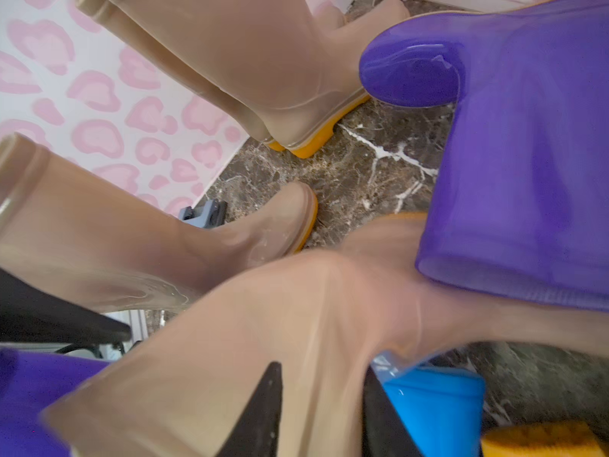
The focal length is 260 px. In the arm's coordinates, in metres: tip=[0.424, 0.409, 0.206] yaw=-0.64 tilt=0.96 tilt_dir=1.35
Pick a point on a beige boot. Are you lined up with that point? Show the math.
Beige boot: at (66, 230)
Spot straight below the gripper: (417, 354)
Offset right in the picture ≈ -0.202 m
Offset up in the picture ≈ 0.082 m
Picture right, in the arm's axes = (cos(yaw), sin(yaw)) = (cos(-0.64), sin(-0.64)) = (0.802, -0.597)
Picture up, in the arm's axes = (-sin(yaw), cos(yaw)) = (0.597, 0.802)
Move = offset right · picture right + offset up · picture up = -0.202 · (0.802, -0.597) + 0.082 · (0.597, 0.802) = (-0.113, 0.186) m
Target = tip + move = (0.424, 0.409) + (-0.113, 0.186) = (0.311, 0.595) m
Distance to move = √((-0.113)² + 0.186²) = 0.218 m
Lined up (within 0.02 m)? 0.218 ≥ 0.02, so no
